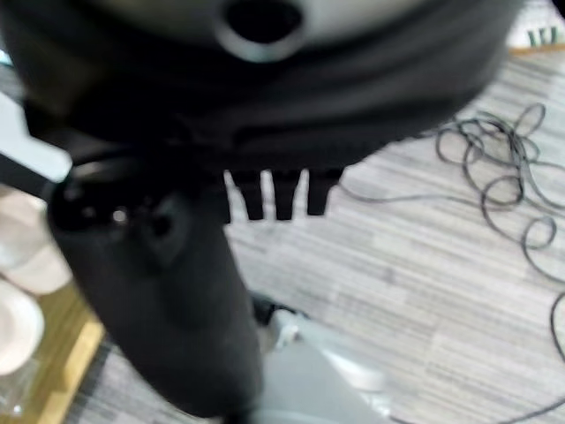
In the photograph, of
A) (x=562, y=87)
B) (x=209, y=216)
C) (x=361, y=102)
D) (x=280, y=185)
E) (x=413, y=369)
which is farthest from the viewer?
(x=562, y=87)

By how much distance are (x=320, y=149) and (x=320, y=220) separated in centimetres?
54.2

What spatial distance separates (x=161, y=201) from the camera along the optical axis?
6.9 centimetres

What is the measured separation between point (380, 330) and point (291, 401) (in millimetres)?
427

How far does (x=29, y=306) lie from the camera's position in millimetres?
287

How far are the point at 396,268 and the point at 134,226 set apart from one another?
1.936ft

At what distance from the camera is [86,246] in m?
0.065

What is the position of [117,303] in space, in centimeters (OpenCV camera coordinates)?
(-4.8, 2.4, 7.8)

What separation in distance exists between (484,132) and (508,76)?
0.177m

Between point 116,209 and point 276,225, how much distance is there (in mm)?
530

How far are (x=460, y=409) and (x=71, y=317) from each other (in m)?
0.730

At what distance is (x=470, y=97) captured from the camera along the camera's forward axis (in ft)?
0.193

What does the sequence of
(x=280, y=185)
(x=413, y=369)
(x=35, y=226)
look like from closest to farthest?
1. (x=280, y=185)
2. (x=35, y=226)
3. (x=413, y=369)

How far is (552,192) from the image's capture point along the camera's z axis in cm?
60.4

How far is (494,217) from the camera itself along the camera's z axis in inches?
23.47

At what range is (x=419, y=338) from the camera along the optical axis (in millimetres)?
541

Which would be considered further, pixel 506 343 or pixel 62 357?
pixel 506 343

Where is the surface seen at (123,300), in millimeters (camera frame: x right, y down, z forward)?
(-47, 23, 78)

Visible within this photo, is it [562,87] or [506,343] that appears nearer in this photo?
[506,343]

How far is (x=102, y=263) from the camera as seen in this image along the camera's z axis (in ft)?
0.223

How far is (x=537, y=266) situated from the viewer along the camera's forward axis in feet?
1.867

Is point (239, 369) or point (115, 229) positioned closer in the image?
point (115, 229)

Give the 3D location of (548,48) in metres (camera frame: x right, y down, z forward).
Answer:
(0.697, -0.452, 0.684)
